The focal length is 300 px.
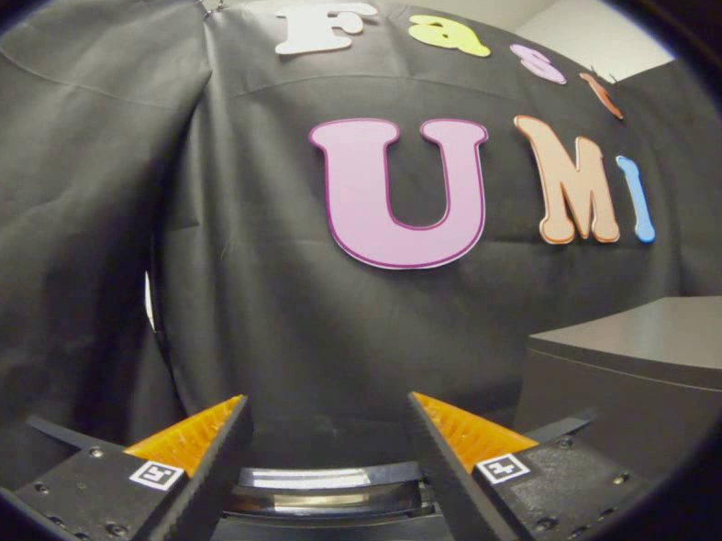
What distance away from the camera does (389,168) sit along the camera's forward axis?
0.469 m

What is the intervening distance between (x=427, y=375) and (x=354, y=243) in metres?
0.270

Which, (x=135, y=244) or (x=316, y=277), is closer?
(x=135, y=244)

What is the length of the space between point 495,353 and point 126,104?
2.439 feet

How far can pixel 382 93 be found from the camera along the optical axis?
1.549ft

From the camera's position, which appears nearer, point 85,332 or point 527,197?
point 85,332

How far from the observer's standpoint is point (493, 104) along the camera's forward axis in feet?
1.591

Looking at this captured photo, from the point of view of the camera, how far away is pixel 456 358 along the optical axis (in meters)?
0.461

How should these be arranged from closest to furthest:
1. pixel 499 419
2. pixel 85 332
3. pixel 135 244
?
pixel 85 332 < pixel 135 244 < pixel 499 419

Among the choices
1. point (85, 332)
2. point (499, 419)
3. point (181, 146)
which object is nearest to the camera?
point (85, 332)

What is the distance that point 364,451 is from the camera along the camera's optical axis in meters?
0.433

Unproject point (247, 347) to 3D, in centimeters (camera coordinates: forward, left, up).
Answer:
(41.8, 17.1, -13.3)

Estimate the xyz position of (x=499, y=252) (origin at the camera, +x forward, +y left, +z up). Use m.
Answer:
(0.471, -0.235, 0.036)

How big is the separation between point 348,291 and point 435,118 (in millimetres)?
387

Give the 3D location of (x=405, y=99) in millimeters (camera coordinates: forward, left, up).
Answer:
(473, -92, 366)

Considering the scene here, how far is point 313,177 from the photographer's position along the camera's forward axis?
0.467 metres

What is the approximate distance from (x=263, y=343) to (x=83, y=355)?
270 millimetres

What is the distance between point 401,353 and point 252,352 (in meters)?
0.230

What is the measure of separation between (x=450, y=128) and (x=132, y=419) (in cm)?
70.5

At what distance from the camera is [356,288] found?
1.496ft

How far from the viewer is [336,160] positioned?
46.3cm

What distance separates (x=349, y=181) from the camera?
1.521 feet
